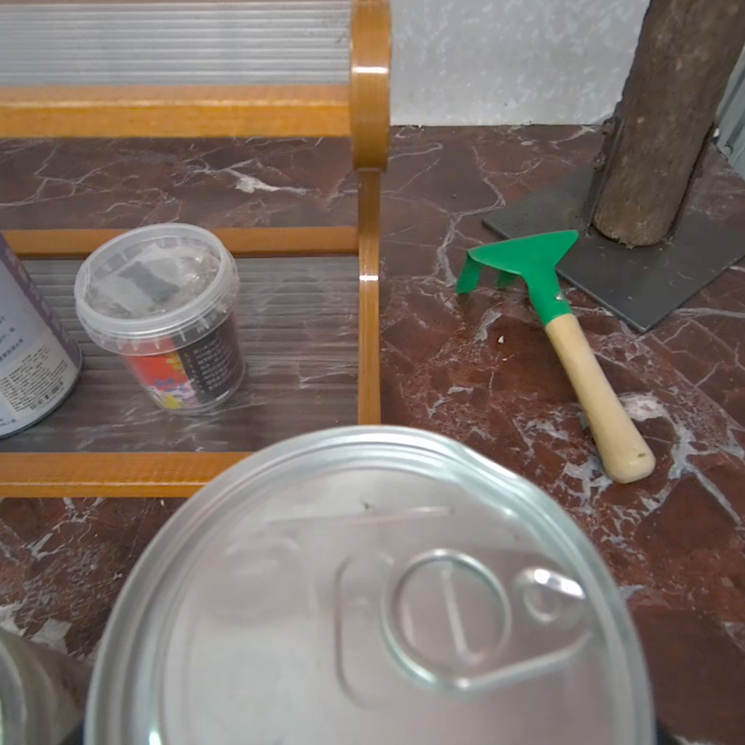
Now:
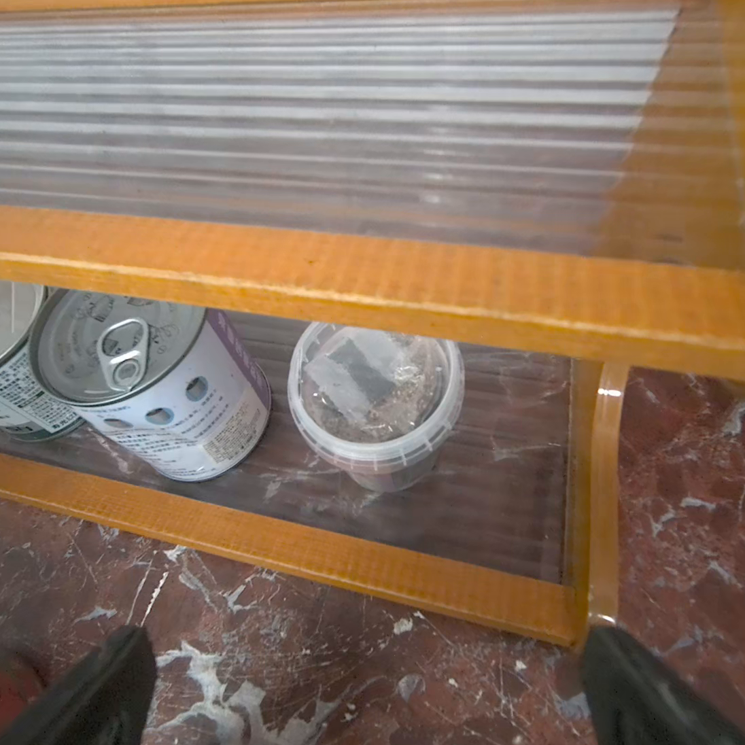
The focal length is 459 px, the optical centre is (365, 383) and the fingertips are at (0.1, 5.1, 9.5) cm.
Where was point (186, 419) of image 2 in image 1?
out of view
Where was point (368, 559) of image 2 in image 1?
[173, 464]
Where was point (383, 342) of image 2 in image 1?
[168, 258]
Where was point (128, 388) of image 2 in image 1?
out of view
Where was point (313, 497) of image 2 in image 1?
[129, 442]
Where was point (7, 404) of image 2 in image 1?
out of view
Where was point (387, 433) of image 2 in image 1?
[165, 312]
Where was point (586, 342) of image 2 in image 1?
[235, 118]
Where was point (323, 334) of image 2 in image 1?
[112, 261]
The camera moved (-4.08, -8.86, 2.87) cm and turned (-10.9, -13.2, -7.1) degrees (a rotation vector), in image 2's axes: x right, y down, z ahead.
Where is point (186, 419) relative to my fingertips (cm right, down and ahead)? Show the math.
In image 1: out of view, so can't triangulate
Depth ≈ 19.4 cm
Right of the camera = (x - centre x) * depth / focal length = (186 - 365) * 19.4 / 459 = -7.6 cm
Down from the camera = (y - centre y) * depth / focal length = (419 - 383) * 19.4 / 459 = 1.5 cm
Offset = (right, down, depth) - fingertips = (-7.6, 1.5, 19.4) - (0.1, 5.1, 9.5) = (-7.7, -3.6, 9.9) cm
Between the fingers? no
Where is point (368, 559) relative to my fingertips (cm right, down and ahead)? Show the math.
In image 1: (173, 464)
Lens distortion: small
Corrected for the turn = (173, 464) rotated by (10.9, 13.2, 7.1) degrees = (287, 357)
Shift in y = 357 - 559 = -202 px
Pixels from centre = 357 - 383 = -26 px
Depth = (focal length * move down - pixels from centre * move ahead) / shift = (459 * (-8.86) - (-26) * 2.87) / (-202) = (-4066.74 - (-74.62)) / (-202) = -3992.12 / (-202) = 19.8 cm
Right of the camera ≈ 0.1 cm
Down from the camera ≈ 7.1 cm
Offset = (right, down, depth) - fingertips = (0.1, 7.1, 19.8) - (0.1, 5.1, 9.5) = (0.0, 2.0, 10.3) cm
Between the fingers? no
